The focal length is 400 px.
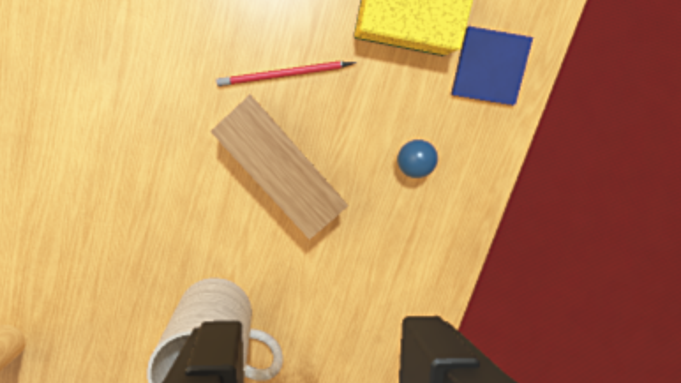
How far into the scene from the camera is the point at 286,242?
1.421ft

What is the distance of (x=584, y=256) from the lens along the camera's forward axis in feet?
4.570

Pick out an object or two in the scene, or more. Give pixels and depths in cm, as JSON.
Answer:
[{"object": "sponge", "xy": [415, 7], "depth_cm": 37.7}, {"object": "pen", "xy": [283, 73], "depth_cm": 39.4}, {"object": "tile", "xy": [491, 66], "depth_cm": 43.1}, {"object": "ball", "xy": [417, 157], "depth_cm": 40.1}, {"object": "block", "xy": [279, 166], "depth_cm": 36.1}, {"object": "mug", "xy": [210, 306], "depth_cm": 36.2}]

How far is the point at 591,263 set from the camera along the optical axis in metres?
1.402

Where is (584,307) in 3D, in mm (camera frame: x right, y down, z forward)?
(771, 384, 1428)

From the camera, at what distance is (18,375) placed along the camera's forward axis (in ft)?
1.331

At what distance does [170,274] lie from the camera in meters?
0.417

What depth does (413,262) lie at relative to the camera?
463 mm

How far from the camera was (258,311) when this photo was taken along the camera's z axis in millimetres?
442

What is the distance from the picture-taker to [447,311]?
18.92 inches

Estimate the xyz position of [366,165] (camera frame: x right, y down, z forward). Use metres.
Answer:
(0.021, -0.027, 0.433)
